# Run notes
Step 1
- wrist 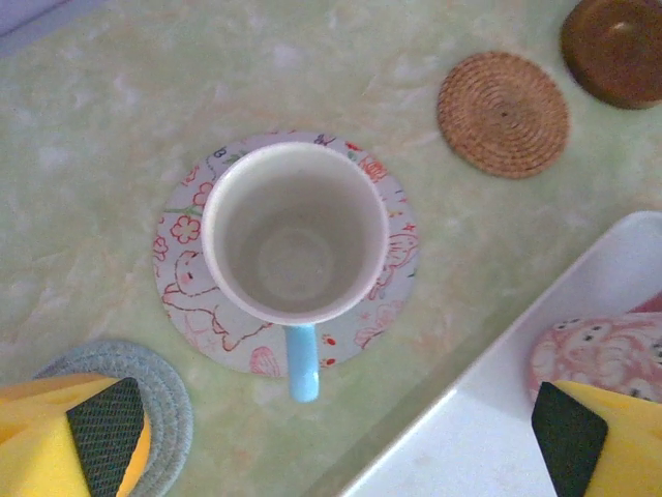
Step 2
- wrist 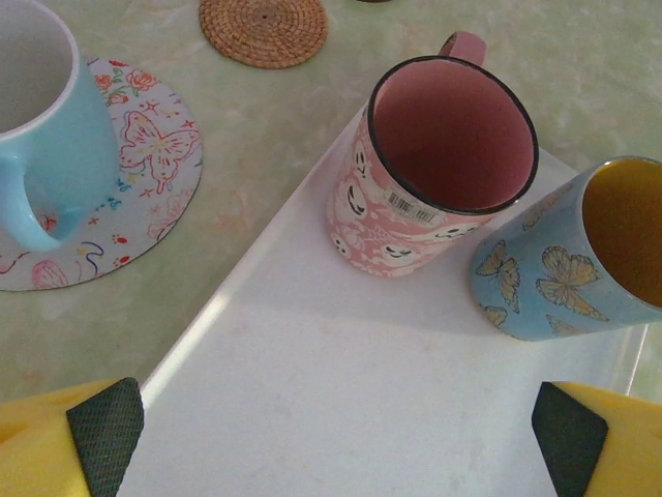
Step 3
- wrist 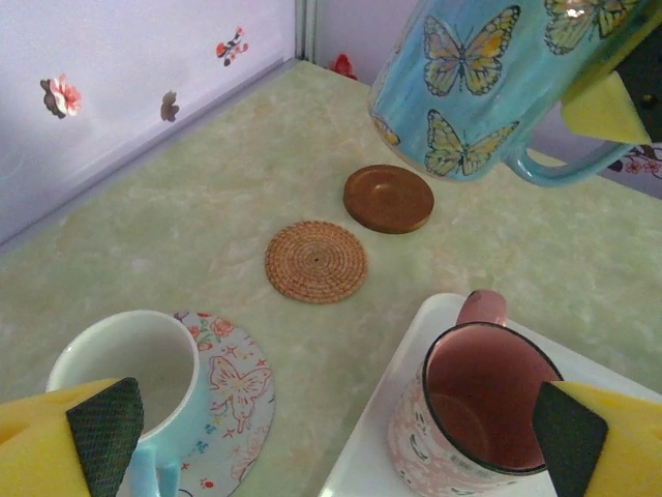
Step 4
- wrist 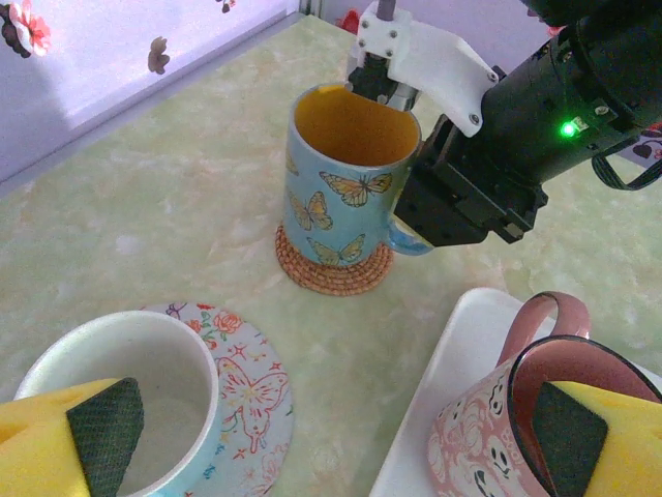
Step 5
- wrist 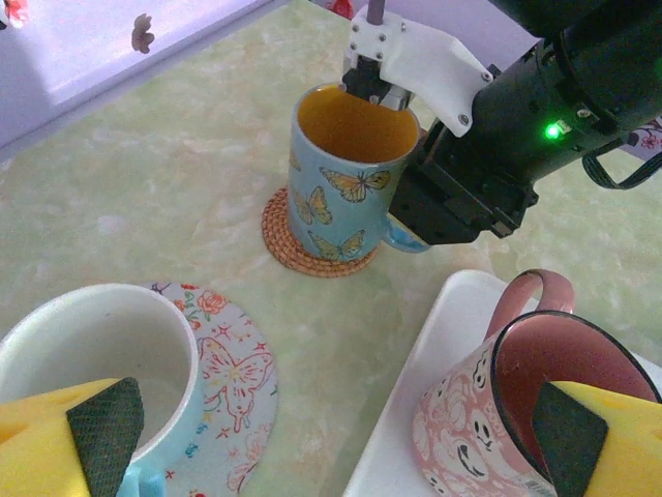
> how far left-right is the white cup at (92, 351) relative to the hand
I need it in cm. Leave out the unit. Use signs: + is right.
-13.1
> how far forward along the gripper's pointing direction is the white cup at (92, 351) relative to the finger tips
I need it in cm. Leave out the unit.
9.1
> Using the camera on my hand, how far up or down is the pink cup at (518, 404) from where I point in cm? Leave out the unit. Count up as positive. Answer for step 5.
-15.1
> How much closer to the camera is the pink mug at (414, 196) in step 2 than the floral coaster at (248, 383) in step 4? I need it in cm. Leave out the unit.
11.1
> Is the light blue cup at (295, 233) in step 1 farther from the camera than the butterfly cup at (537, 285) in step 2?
yes
